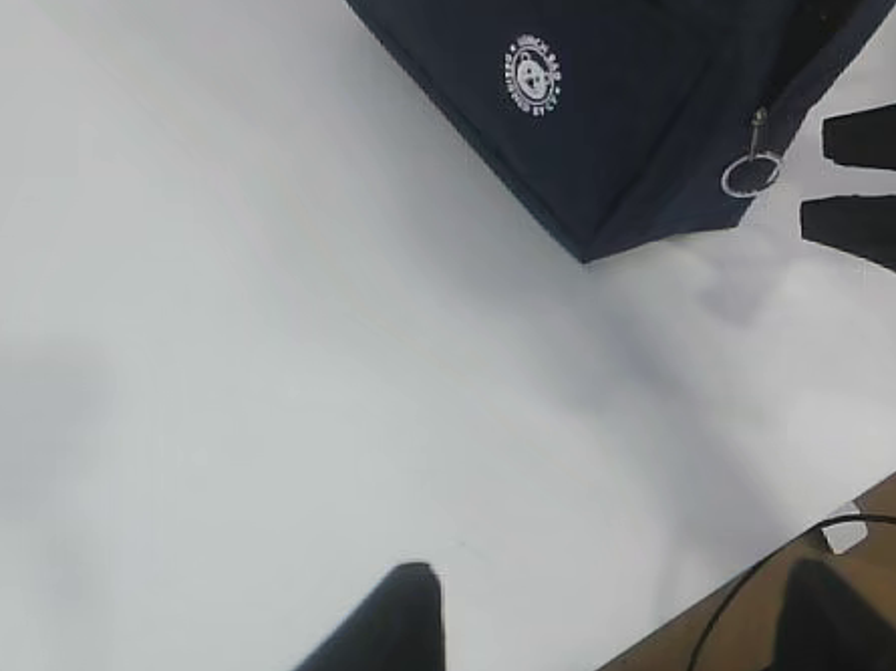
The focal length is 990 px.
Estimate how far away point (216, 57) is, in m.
0.50
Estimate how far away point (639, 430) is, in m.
0.47
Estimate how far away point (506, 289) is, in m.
0.48
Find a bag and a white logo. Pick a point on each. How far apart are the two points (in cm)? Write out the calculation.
Bag: at (631, 69), depth ≈ 40.5 cm
White logo: at (534, 71), depth ≈ 43.6 cm
Offset across the image ≈ 4.2 cm
Depth offset = 43.6 - 40.5 = 3.1 cm
Straight-line distance = sqrt(offset across the image^2 + depth offset^2) = sqrt(4.2^2 + 3.1^2) = 5.2 cm
